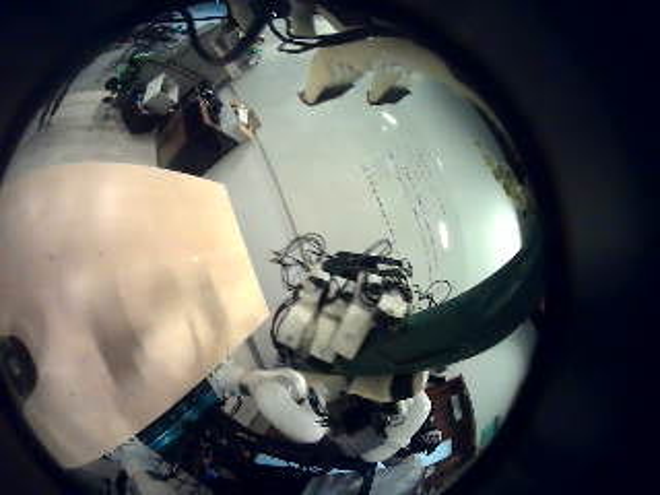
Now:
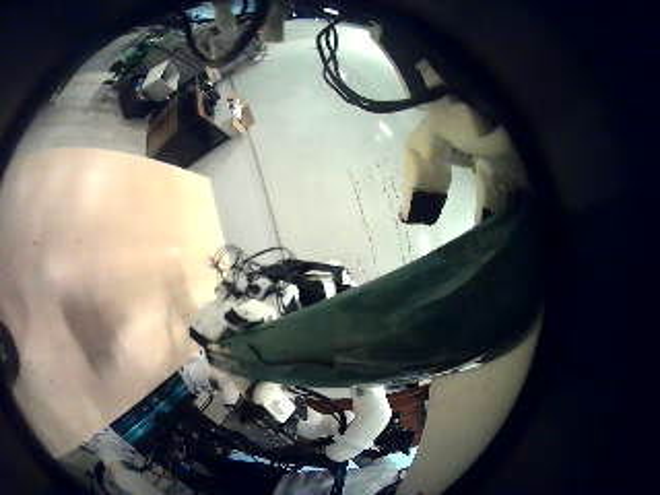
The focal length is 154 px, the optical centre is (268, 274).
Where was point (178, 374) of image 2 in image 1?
[206, 381]
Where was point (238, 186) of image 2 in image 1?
[252, 191]
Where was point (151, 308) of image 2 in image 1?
[176, 317]
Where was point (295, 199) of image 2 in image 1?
[311, 198]
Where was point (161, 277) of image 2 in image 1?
[185, 285]
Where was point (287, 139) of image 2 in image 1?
[296, 139]
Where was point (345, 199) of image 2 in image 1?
[362, 193]
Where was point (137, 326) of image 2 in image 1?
[163, 336]
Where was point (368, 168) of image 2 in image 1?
[380, 160]
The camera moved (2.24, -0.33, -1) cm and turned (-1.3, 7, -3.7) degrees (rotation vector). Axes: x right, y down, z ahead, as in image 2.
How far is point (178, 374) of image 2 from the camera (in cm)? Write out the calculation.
Match in image 1: (206, 381)
Lens distortion: too large to triangulate
Depth: about 44.6 cm
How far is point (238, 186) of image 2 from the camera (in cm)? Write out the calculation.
Match in image 1: (252, 191)
Lens distortion: too large to triangulate
Depth: about 115.6 cm
